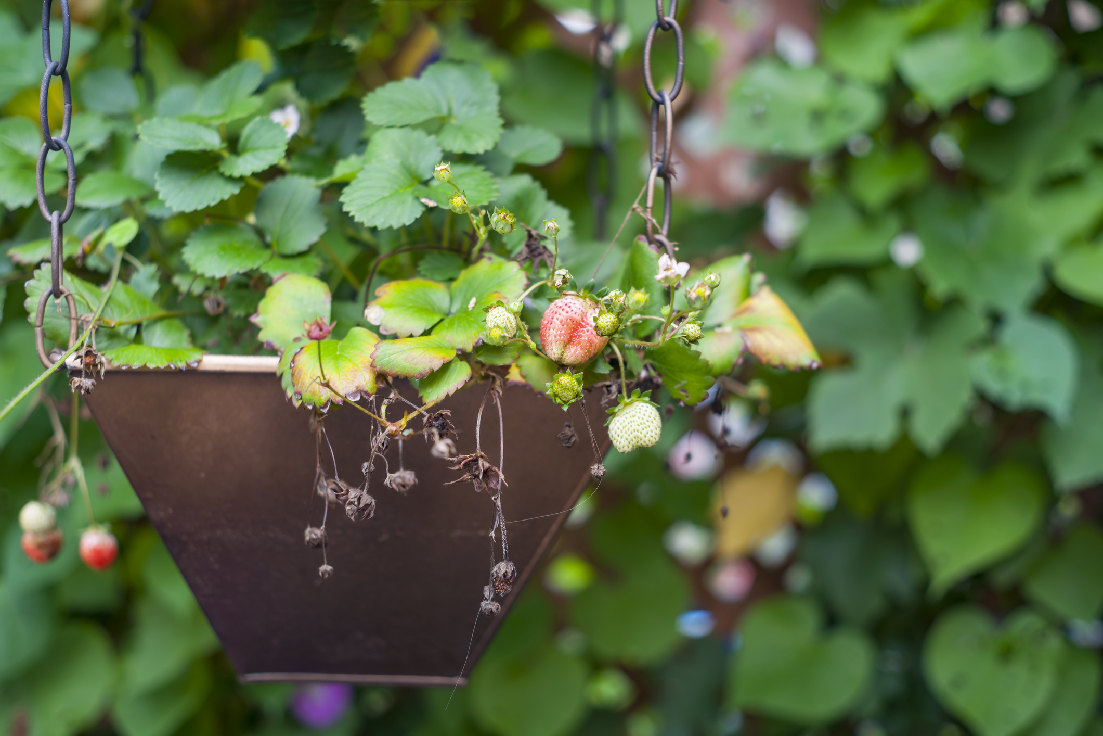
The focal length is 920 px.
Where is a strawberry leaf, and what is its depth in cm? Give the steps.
Position in the image: (334, 370)
Edges: (292, 395), (378, 341)
Span in the image = sqrt((378 - 292)^2 + (395 - 341)^2) = 102 px
Real span: about 4.1 cm
Distance = focal length * real span / span in the image = 920 * 4.1 / 102 = 37.0 cm
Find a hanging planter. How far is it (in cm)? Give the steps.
Position in the image: (377, 563)
Edges: (121, 466), (527, 572)
Span in the image = sqrt((527 - 121)^2 + (572 - 466)^2) = 420 px
Real span: about 18.9 cm
Distance = focal length * real span / span in the image = 920 * 18.9 / 420 = 41.4 cm
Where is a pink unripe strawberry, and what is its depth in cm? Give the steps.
Position in the image: (570, 331)
Edges: (570, 296), (571, 364)
Span in the image = sqrt((571 - 570)^2 + (364 - 296)^2) = 68 px
Real span: about 2.7 cm
Distance = focal length * real span / span in the image = 920 * 2.7 / 68 = 36.5 cm
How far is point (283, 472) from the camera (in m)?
0.404
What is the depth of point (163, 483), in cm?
40.6
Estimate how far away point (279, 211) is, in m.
0.462
